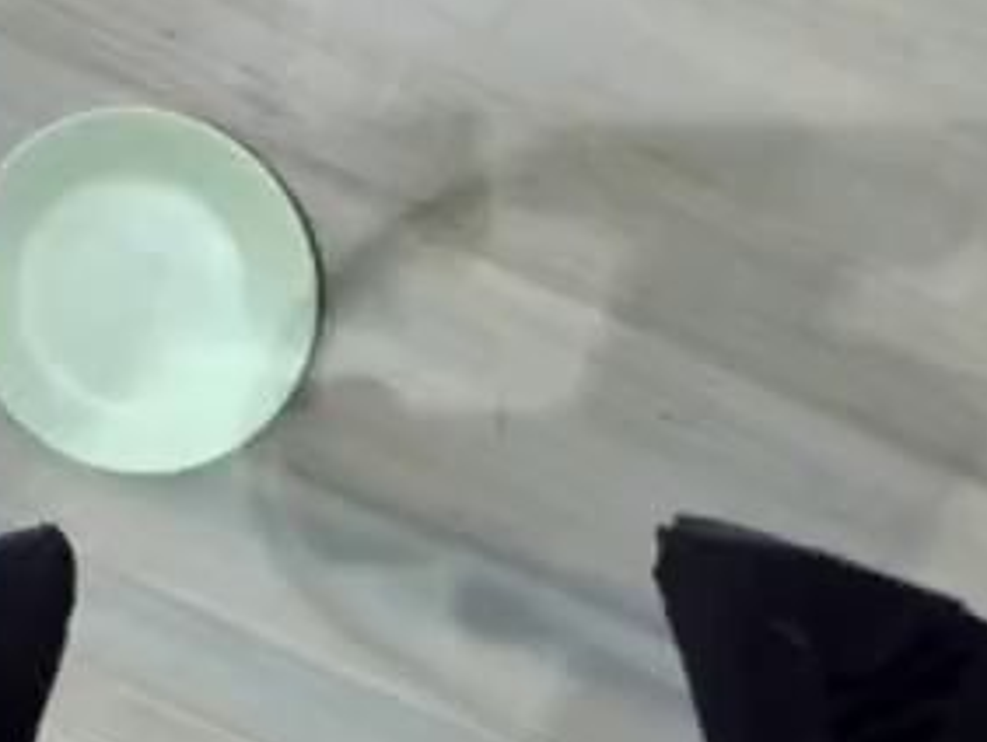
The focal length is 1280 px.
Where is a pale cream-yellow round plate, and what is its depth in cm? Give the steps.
Location: (138, 285)
Edge pixels: (138, 110), (138, 470)
Apparent span = 470 - 110 = 360 px
Real span ≈ 11.3 cm
Depth = focal length * real span / apparent span = 1280 * 11.3 / 360 = 40.2 cm
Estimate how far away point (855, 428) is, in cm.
40.0
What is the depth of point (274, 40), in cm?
38.9
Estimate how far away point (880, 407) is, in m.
0.40
